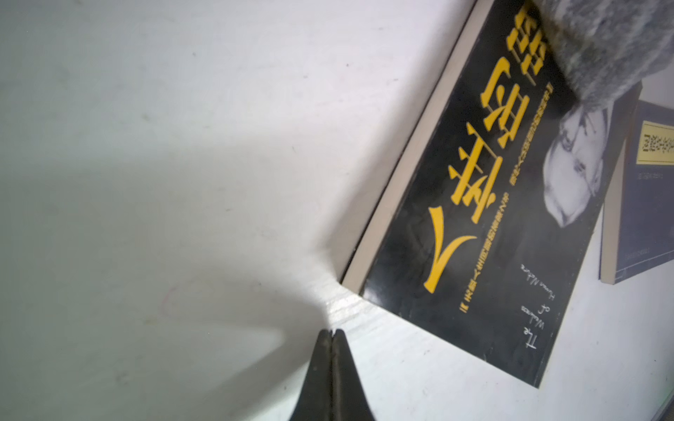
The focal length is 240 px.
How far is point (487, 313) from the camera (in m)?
0.12
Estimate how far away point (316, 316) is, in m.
0.10
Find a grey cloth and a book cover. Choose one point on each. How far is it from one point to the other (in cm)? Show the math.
Grey cloth: pixel (609, 38), depth ≈ 11.2 cm
Book cover: pixel (467, 259), depth ≈ 10.8 cm
Gap in the image plane ≈ 12.1 cm
Depth gap = 11.2 − 10.8 = 0.4 cm
Total distance = √(gap in the image plane² + depth gap²) = √(12.1² + 0.4²) = 12.1 cm
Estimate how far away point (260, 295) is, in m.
0.09
